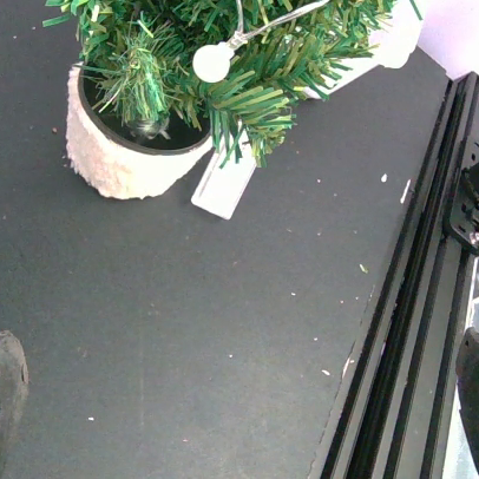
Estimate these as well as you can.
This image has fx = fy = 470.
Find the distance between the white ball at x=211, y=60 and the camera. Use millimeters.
193 millimeters.
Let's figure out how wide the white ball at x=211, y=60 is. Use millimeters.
15 millimeters.
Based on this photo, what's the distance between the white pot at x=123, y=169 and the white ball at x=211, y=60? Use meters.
0.133 meters.
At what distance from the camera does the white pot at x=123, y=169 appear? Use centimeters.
30.2 centimeters.
